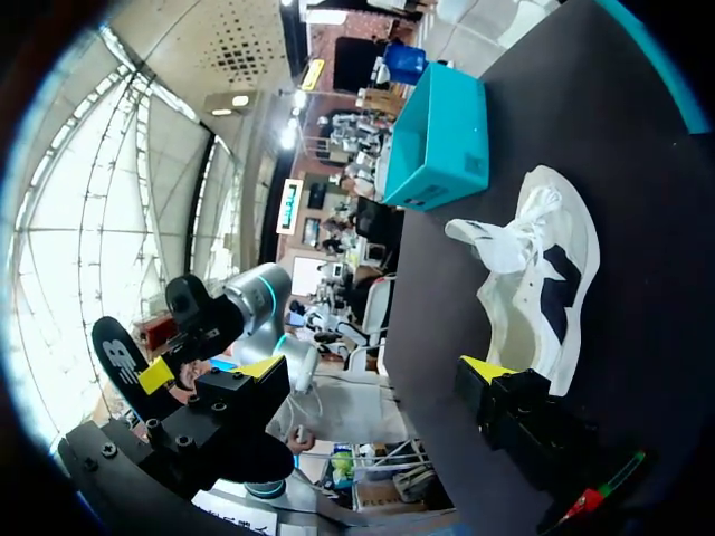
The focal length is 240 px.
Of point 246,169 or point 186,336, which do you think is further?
point 246,169

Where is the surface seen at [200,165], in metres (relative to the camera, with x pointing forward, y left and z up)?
(4.661, 4.738, 2.994)

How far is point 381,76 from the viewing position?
7.453ft

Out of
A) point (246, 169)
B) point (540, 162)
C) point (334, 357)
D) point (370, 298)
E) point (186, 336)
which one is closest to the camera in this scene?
point (186, 336)

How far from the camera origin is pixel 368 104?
168.14 inches

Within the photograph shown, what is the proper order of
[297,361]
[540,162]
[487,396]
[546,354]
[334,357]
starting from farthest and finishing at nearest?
[334,357], [297,361], [540,162], [546,354], [487,396]

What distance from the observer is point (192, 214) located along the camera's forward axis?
15.834ft

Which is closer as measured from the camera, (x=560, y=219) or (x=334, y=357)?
(x=560, y=219)

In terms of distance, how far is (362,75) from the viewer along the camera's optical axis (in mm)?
4353

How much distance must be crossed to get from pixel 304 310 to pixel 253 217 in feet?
15.582

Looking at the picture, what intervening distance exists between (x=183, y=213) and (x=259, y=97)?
3.767 metres

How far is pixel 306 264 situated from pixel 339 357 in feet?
11.323

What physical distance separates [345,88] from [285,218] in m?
4.267

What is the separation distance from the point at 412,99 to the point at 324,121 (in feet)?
13.475

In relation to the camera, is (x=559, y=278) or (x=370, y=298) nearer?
(x=559, y=278)

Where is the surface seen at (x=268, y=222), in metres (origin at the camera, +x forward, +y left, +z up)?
(6.867, 3.328, 1.658)

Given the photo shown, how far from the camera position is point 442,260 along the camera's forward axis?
0.588 m

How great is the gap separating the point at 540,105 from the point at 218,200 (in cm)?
724.9

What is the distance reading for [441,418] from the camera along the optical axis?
0.452 metres

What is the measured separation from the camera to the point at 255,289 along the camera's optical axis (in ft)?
1.144

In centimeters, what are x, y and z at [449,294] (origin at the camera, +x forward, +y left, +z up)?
(53.1, -18.0, -4.6)

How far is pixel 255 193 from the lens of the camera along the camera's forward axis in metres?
6.201

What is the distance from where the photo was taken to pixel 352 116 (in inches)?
138.80
